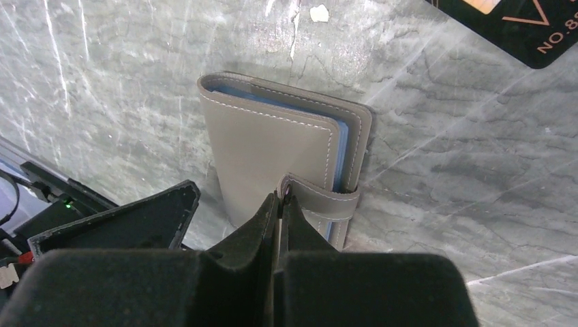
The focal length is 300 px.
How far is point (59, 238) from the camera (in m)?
0.144
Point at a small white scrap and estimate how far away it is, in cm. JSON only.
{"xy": [315, 13], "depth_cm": 10.9}
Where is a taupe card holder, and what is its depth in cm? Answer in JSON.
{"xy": [290, 133], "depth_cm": 12.9}
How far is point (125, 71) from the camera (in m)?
0.180
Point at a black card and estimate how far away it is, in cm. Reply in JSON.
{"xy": [530, 26], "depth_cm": 7.9}
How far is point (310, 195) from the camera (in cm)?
14.5
